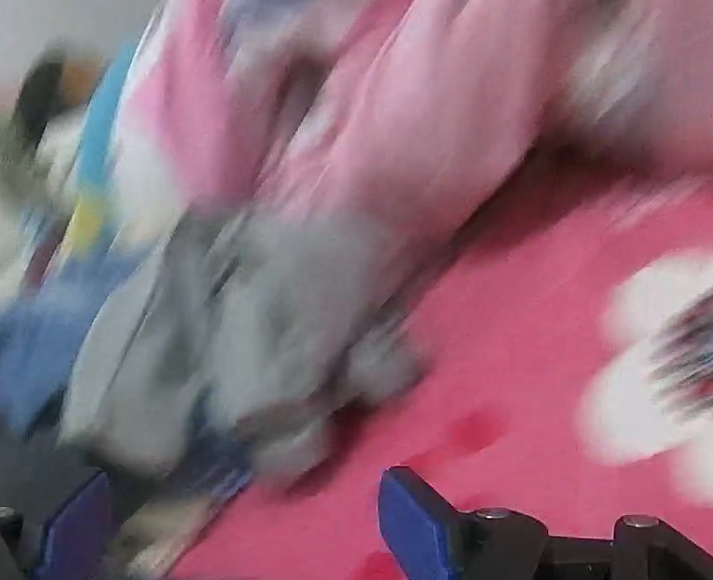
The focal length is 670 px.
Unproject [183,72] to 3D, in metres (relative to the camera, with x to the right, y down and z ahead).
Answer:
(-0.199, -0.261, 0.752)

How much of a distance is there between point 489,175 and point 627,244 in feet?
0.496

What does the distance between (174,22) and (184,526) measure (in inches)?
22.67

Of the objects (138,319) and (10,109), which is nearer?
(138,319)

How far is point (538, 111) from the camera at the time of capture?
22.91 inches

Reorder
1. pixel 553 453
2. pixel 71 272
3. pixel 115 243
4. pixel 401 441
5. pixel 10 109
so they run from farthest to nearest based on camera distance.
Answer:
1. pixel 10 109
2. pixel 115 243
3. pixel 71 272
4. pixel 401 441
5. pixel 553 453

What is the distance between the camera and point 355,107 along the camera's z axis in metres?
0.677

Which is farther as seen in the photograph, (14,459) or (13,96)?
(13,96)

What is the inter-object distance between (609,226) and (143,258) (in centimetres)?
45.1

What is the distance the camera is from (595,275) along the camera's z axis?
21.31 inches

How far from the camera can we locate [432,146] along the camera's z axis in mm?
615

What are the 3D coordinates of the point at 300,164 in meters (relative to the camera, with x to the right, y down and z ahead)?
(-0.060, -0.139, 0.734)

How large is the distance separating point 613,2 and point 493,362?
0.326 m

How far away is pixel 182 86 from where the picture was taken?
75.5cm

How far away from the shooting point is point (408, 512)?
109 millimetres

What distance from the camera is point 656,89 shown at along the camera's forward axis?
51.3 centimetres

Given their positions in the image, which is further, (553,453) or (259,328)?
(259,328)

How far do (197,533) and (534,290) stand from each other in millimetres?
371

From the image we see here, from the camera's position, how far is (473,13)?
56.1 cm

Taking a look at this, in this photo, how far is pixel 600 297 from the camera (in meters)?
0.517

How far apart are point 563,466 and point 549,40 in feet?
1.144

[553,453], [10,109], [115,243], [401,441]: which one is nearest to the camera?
[553,453]

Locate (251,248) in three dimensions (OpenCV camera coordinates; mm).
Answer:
(-89, -36, 567)
